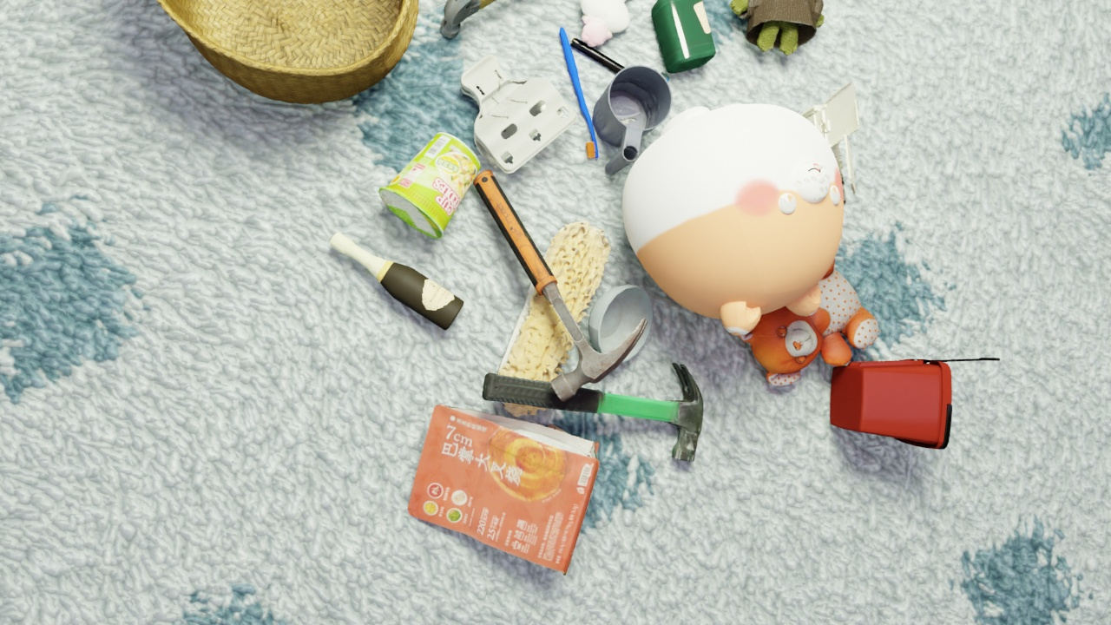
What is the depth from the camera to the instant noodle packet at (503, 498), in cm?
101.8
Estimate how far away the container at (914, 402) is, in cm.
109.2
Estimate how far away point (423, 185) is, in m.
0.96
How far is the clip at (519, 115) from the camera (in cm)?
105.3
